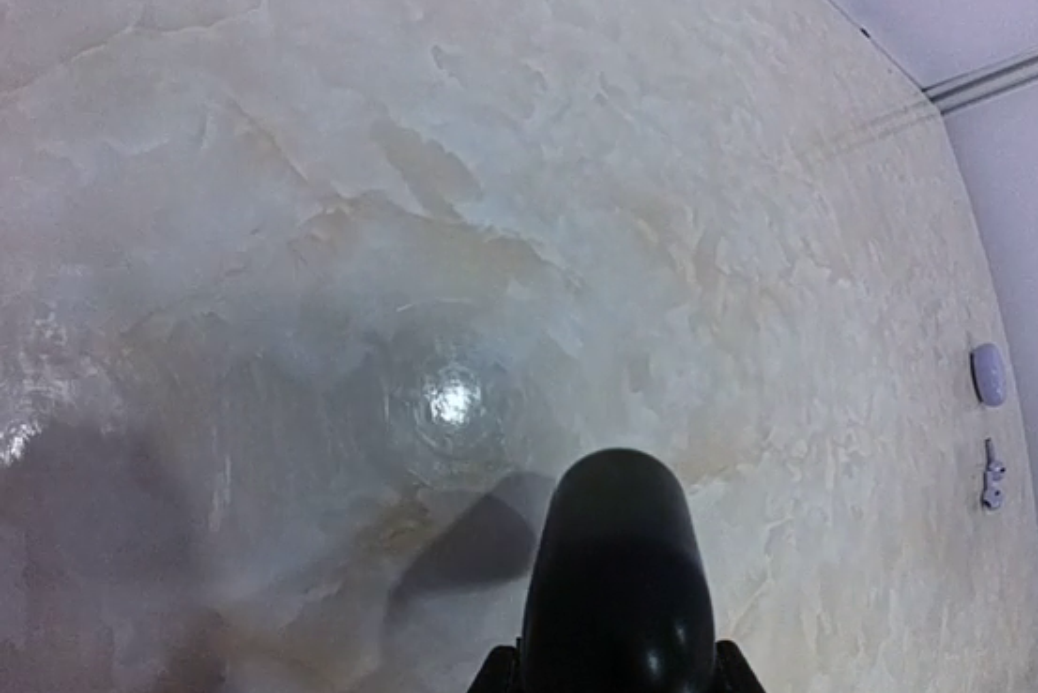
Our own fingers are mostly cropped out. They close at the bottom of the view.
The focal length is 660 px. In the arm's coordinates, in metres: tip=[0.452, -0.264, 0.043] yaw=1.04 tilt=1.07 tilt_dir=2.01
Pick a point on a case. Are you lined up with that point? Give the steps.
Case: pixel (618, 605)
Spot straight below the gripper: (482, 653)
Gap right in the image ≈ -0.018 m (measured in the arm's xy plane; from this camera angle, the point appears right of the landing spot)
Gap up in the image ≈ 0.011 m
Image right, in the arm's axes = (cos(yaw), sin(yaw)) = (cos(1.04), sin(1.04)) = (0.506, 0.862)
Image up, in the arm's axes = (-sin(yaw), cos(yaw)) = (-0.862, 0.506)
Move = gap right · image right + gap up · image up = -0.018 · (0.506, 0.862) + 0.011 · (-0.862, 0.506) = (-0.019, -0.010) m
Target = tip + move = (0.452, -0.264) + (-0.019, -0.010) = (0.433, -0.274) m
Distance to move = √((-0.019)² + (-0.010)²) = 0.021 m
Lined up (within 0.02 m)? 0.021 ≥ 0.02, so no
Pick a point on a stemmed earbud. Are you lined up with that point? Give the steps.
Stemmed earbud: pixel (993, 479)
Spot straight below the gripper: (482, 653)
Gap right in the image ≈ 0.433 m
Gap up in the image ≈ 0.060 m
Image right, in the arm's axes = (cos(yaw), sin(yaw)) = (cos(1.04), sin(1.04)) = (0.506, 0.862)
Image up, in the arm's axes = (-sin(yaw), cos(yaw)) = (-0.862, 0.506)
Move = gap right · image right + gap up · image up = 0.433 · (0.506, 0.862) + 0.060 · (-0.862, 0.506) = (0.167, 0.404) m
Target = tip + move = (0.452, -0.264) + (0.167, 0.404) = (0.619, 0.140) m
Distance to move = √(0.167² + 0.404²) = 0.437 m
Lined up (within 0.02 m)? 0.437 ≥ 0.02, so no
